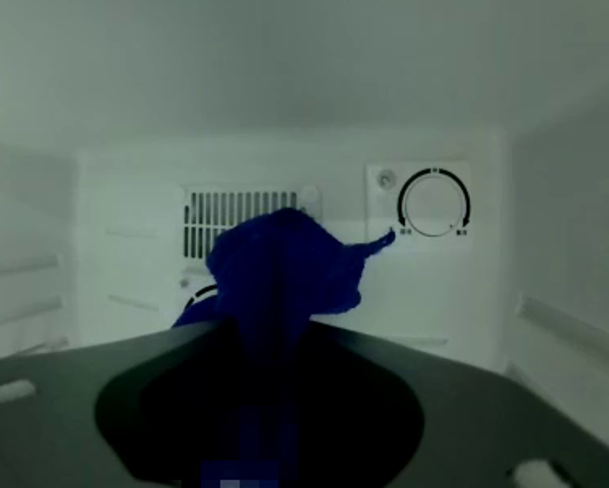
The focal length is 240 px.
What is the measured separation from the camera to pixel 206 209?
0.516 feet

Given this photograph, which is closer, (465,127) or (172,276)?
(465,127)

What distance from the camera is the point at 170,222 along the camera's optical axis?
0.529ft

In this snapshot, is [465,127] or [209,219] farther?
[209,219]

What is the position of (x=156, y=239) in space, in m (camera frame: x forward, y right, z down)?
(0.164, -0.110, -0.001)

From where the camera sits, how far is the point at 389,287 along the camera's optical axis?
5.90 inches

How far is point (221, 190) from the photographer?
0.154 metres

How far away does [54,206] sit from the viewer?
0.148 meters

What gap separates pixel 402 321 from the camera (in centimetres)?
15.1

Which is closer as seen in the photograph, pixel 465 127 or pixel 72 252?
pixel 465 127

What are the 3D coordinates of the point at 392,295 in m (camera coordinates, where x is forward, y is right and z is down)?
(0.150, 0.054, 0.032)

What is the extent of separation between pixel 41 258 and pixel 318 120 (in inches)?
9.83

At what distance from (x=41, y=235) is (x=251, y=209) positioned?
19.0 centimetres

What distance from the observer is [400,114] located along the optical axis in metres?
0.120

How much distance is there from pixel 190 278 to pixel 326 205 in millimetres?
106

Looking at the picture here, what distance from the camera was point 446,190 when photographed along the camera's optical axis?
0.138 metres

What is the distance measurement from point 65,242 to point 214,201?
0.522 feet

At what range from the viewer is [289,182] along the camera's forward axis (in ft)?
0.487

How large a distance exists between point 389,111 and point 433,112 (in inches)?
0.98

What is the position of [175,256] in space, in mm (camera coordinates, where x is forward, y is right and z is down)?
(164, -93, 12)
